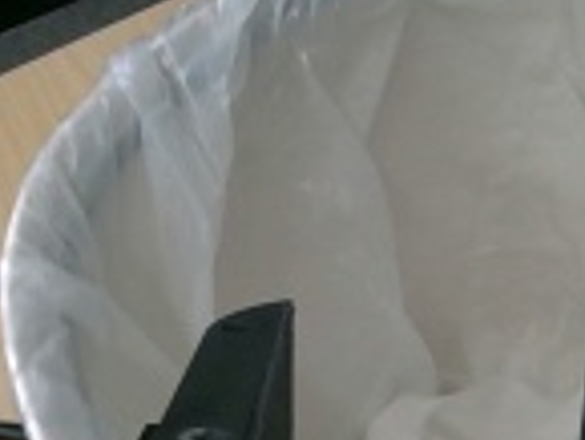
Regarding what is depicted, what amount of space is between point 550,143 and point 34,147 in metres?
0.328

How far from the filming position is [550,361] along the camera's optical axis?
36.0 cm

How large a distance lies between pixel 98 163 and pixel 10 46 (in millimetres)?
1169

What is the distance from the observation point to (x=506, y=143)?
0.292 m

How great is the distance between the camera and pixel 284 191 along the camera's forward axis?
235 millimetres

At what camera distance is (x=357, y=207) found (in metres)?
0.253

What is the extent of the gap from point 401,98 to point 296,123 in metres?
0.037

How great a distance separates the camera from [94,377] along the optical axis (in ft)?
0.556

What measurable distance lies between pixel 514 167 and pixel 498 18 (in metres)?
0.075

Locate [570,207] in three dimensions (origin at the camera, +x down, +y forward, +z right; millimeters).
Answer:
(-4, 311, 100)

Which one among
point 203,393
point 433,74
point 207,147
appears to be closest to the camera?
point 203,393

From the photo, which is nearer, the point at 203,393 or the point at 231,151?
the point at 203,393

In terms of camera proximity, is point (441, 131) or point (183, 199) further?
point (441, 131)

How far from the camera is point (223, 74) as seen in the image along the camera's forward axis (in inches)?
7.87

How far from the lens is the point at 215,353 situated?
0.091 meters

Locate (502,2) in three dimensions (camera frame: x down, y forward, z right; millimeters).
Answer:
(-58, 236, 56)

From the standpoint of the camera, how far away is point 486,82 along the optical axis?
26.3 cm
